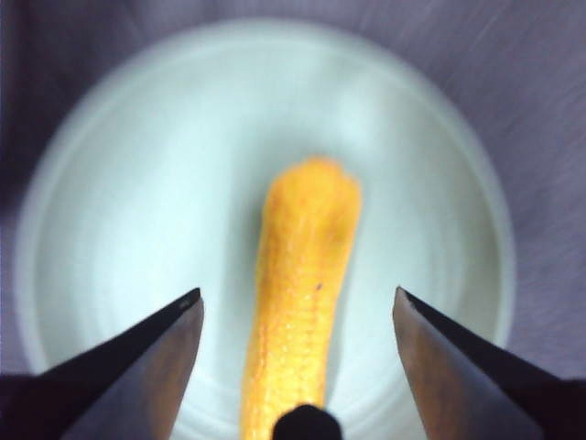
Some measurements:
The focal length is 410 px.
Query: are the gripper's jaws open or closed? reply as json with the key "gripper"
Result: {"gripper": "open"}
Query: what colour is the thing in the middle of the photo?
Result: it's a yellowish orange.
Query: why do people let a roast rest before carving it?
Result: resting helps the meat hold on to its juices when it's cut.
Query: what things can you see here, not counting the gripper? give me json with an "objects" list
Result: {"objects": ["round plate", "long corn-like object", "dark surface"]}
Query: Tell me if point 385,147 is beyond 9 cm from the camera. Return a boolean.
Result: True
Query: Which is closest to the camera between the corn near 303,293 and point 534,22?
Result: The corn near 303,293
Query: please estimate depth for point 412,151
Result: About 19.2 cm
